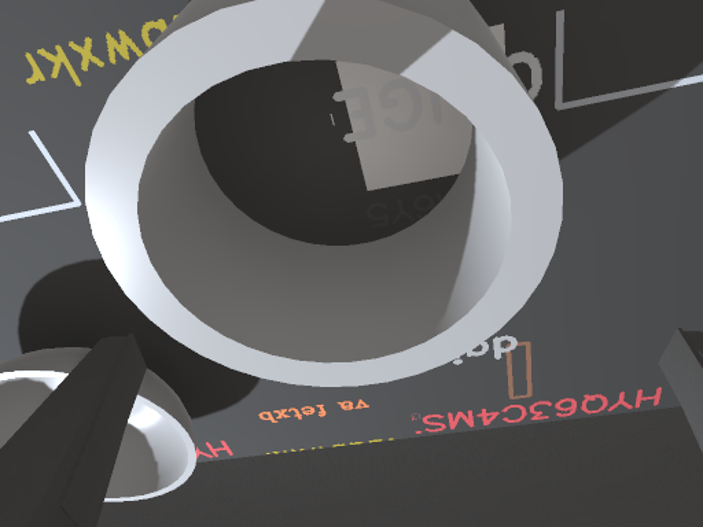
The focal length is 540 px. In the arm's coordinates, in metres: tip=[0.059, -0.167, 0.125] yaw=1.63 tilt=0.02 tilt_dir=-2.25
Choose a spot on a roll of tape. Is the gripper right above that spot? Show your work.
Roll of tape: pixel (304, 287)
Going straight down, the gripper lands at: (387, 153)
Gap right in the image ≈ -0.024 m
Gap up in the image ≈ -0.033 m
Image right, in the arm's axes = (cos(yaw), sin(yaw)) = (cos(1.63), sin(1.63)) = (-0.059, 0.998)
Image up, in the arm's axes = (-sin(yaw), cos(yaw)) = (-0.998, -0.059)
Move = gap right × image right + gap up × image up = -0.024 × (-0.059, 0.998) + (-0.033) × (-0.998, -0.059) = (0.034, -0.022) m
New position = tip + move = (0.059, -0.167) + (0.034, -0.022) = (0.093, -0.189) m
Distance to move = √(0.034² + (-0.022)²) = 0.040 m
Lined up (within 0.02 m)? 0.040 ≥ 0.02, so no
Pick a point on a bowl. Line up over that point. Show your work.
Bowl: pixel (146, 435)
Going straight down, the gripper lands at: (387, 153)
Gap right in the image ≈ -0.100 m
Gap up in the image ≈ -0.130 m
Image right, in the arm's axes = (cos(yaw), sin(yaw)) = (cos(1.63), sin(1.63)) = (-0.059, 0.998)
Image up, in the arm's axes = (-sin(yaw), cos(yaw)) = (-0.998, -0.059)
Move = gap right × image right + gap up × image up = -0.100 × (-0.059, 0.998) + (-0.130) × (-0.998, -0.059) = (0.136, -0.092) m
New position = tip + move = (0.059, -0.167) + (0.136, -0.092) = (0.195, -0.259) m
Distance to move = √(0.136² + (-0.092)²) = 0.164 m
Lined up before moving (within 0.02 m)? 0.164 ≥ 0.02, so no
